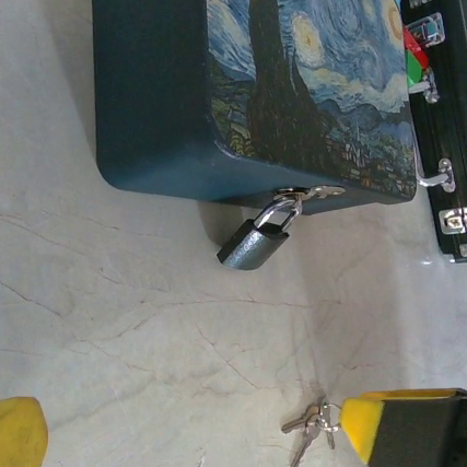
Straight-line range from the fingertips to the padlock near x=257, y=242: 5 inches.
Looking down the gripper's axis, the fingertips are behind the painted tin near x=259, y=93 by 4 inches.
Along its own axes, the gripper should go toward the painted tin near x=259, y=93 by 0 inches right and 2 inches up.
